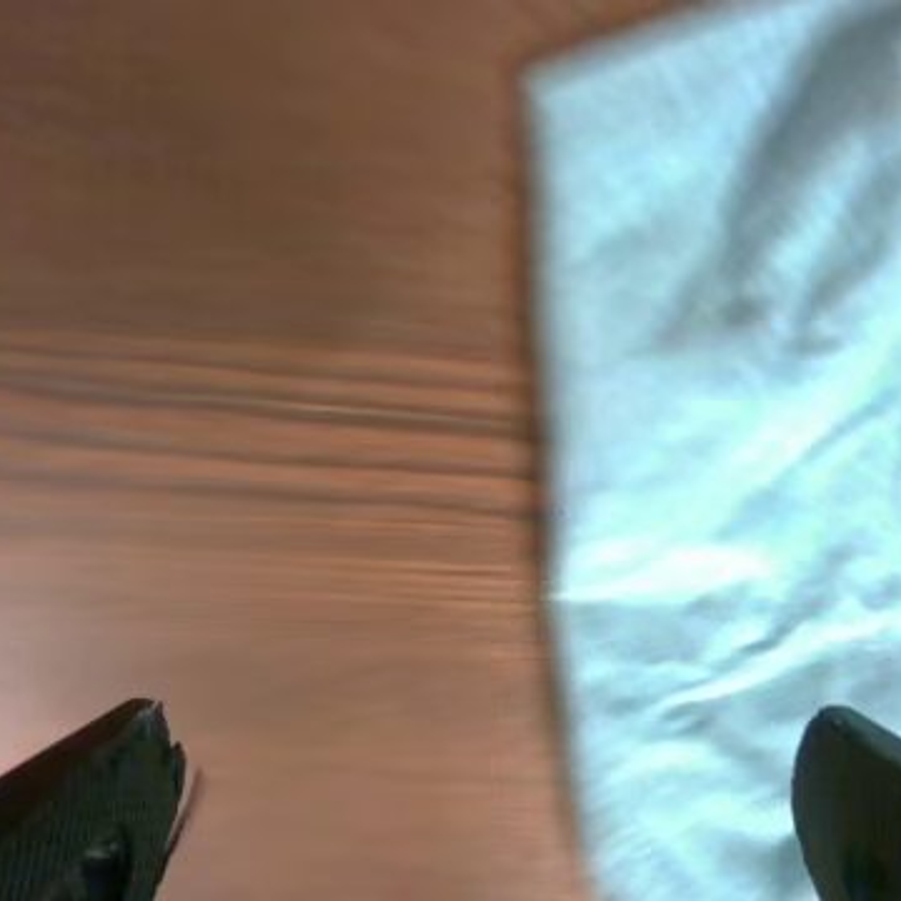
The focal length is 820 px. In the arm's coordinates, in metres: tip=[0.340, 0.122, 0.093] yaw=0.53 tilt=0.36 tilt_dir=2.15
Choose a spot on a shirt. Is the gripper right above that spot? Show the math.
Shirt: at (892, 399)
Where the gripper would land: (493, 562)
Gap right in the image ≈ 0.095 m
Gap up in the image ≈ 0.040 m
Image right, in the arm's axes = (cos(yaw), sin(yaw)) = (cos(0.53), sin(0.53)) = (0.863, 0.506)
Image up, in the arm's axes = (-sin(yaw), cos(yaw)) = (-0.506, 0.863)
Move = gap right * image right + gap up * image up = 0.095 * (0.863, 0.506) + 0.040 * (-0.506, 0.863) = (0.062, 0.083) m
Target = tip + move = (0.340, 0.122) + (0.062, 0.083) = (0.402, 0.205) m
Distance to move = sqrt(0.062^2 + 0.083^2) = 0.104 m
Lined up (within 0.02 m)? 0.104 >= 0.02, so no
